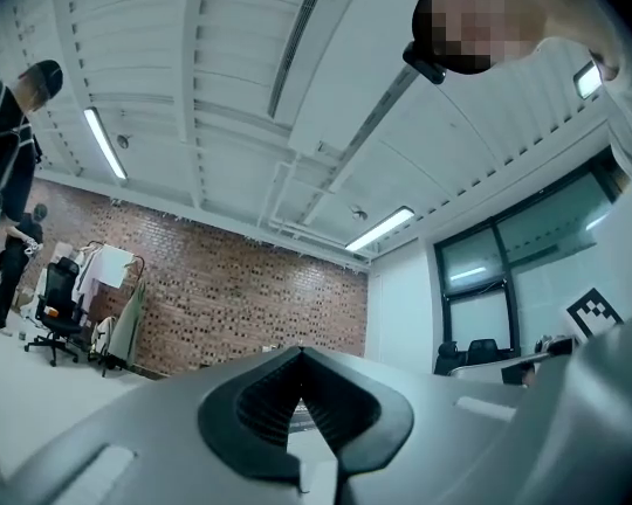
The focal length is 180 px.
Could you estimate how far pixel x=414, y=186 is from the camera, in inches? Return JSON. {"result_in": 80.0}
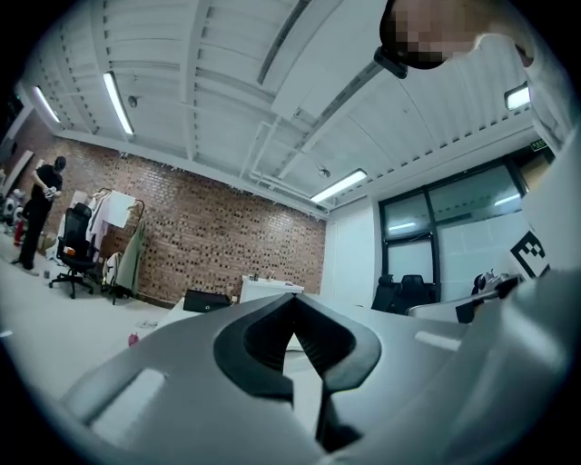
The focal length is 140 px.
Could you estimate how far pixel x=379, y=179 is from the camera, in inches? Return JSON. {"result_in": 88.7}
